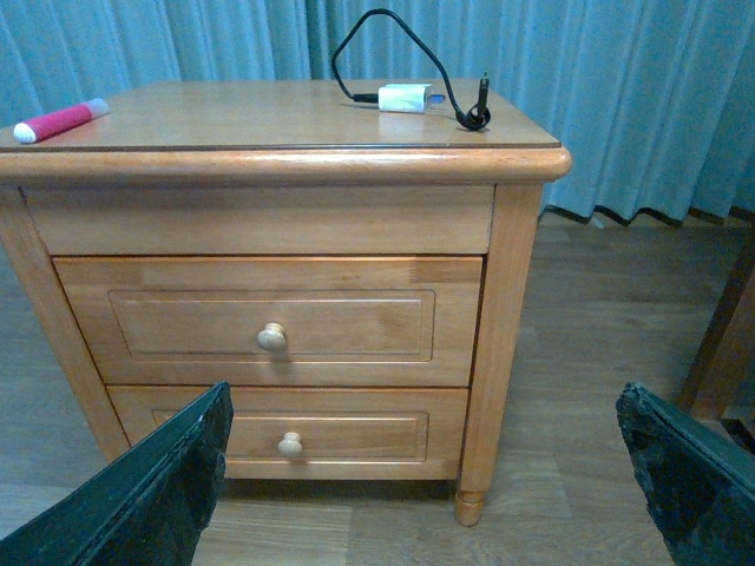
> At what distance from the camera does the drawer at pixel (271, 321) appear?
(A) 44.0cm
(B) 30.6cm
A
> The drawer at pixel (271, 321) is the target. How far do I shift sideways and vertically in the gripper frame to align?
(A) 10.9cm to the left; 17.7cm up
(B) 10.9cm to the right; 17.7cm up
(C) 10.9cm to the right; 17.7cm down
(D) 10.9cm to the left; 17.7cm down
D
